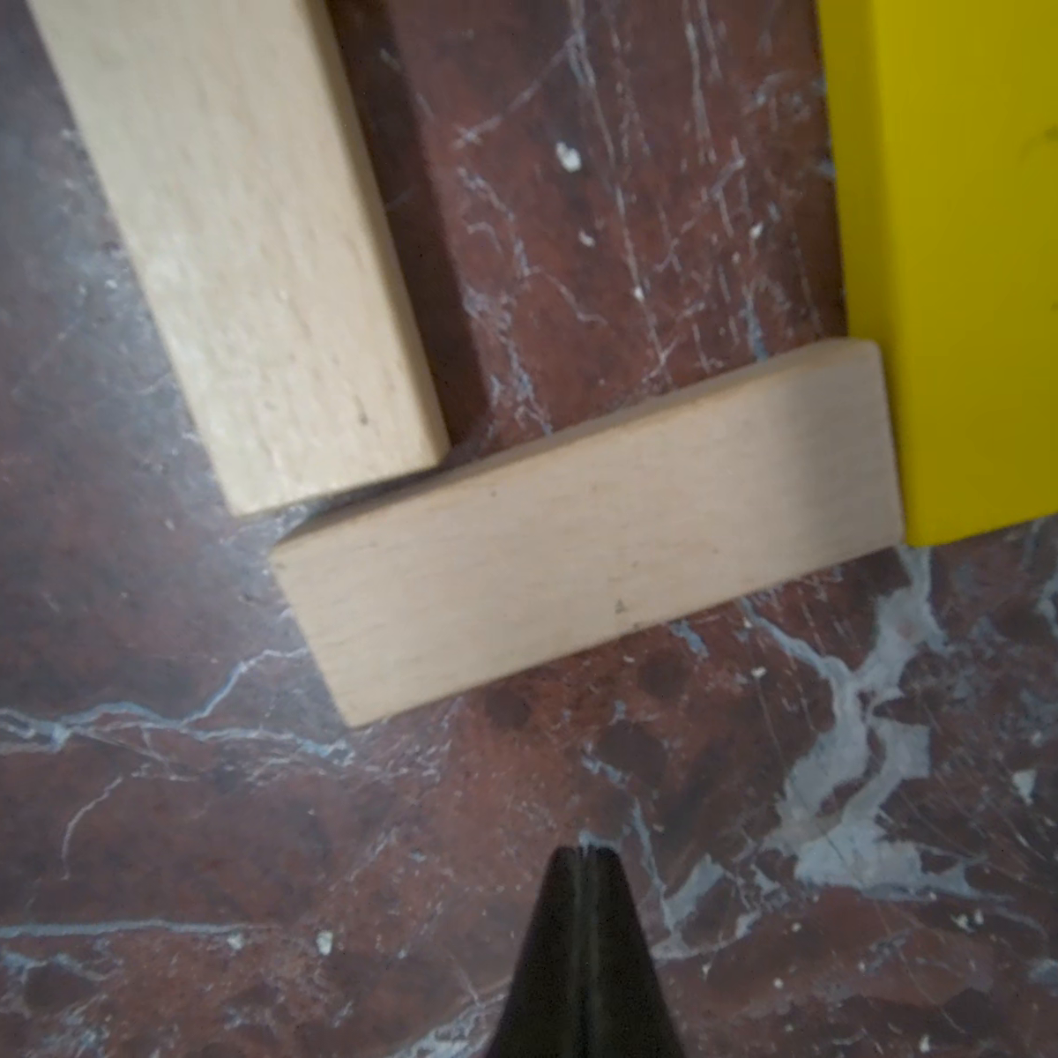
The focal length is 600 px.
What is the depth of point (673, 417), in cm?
8.2
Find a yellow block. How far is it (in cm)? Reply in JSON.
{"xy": [972, 85], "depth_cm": 7.3}
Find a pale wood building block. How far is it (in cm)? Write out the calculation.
Position in the image: (731, 487)
Edge pixels: (303, 630), (890, 432)
Size in the image = √((890 − 303)² + (630 − 432)²) = 619 px
Actual size ≈ 8.9 cm
Depth = focal length × actual size ÷ size in the image = 600 × 8.9 ÷ 619 = 8.6 cm
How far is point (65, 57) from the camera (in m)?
0.067
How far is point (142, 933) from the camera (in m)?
0.116
